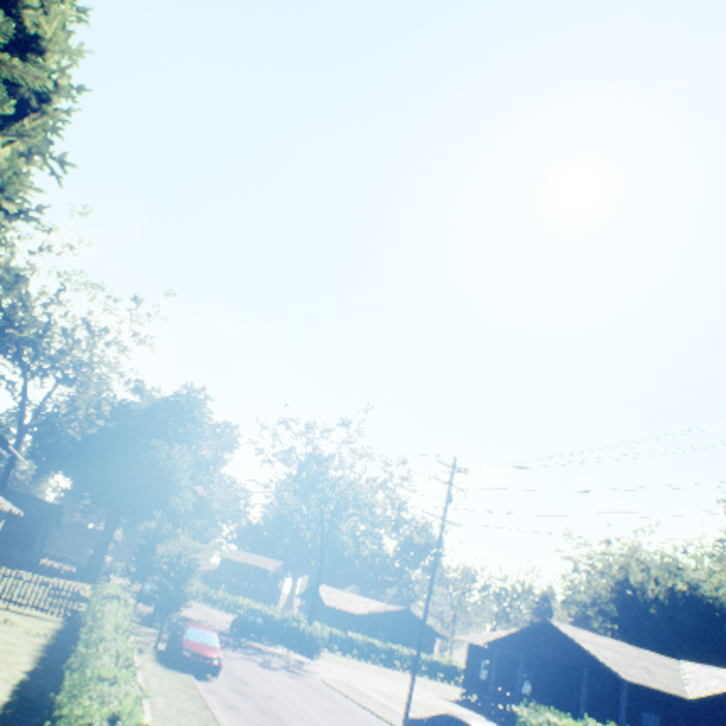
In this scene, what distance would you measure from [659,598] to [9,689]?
64.6 meters

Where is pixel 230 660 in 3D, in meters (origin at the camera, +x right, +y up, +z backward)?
(-6.97, -15.62, -26.23)

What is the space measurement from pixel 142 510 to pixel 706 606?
66601 mm

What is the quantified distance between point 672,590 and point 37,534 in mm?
67102

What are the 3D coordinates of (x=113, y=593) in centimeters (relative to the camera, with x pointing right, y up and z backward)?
(-1143, -1059, -2282)

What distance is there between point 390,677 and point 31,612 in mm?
30878

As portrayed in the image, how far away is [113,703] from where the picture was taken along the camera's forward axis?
6766mm

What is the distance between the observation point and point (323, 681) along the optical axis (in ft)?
94.3

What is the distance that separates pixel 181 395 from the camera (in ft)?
237

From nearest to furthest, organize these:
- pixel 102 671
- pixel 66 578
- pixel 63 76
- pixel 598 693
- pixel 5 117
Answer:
1. pixel 102 671
2. pixel 5 117
3. pixel 63 76
4. pixel 598 693
5. pixel 66 578

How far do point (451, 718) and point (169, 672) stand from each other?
10.1m

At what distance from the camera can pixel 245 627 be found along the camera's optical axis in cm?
4302

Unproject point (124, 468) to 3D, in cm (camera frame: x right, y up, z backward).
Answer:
(-2902, -1298, -6186)

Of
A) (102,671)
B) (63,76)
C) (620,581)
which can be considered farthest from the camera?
(620,581)

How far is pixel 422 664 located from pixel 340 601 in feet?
38.9

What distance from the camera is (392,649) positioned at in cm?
5607

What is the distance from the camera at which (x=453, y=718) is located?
1756cm

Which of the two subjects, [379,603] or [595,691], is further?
[379,603]

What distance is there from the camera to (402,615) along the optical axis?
214ft

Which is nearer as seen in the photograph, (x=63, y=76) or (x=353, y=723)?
(x=63, y=76)

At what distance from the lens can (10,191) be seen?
41.6 feet

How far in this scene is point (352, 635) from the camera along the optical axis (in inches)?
2152
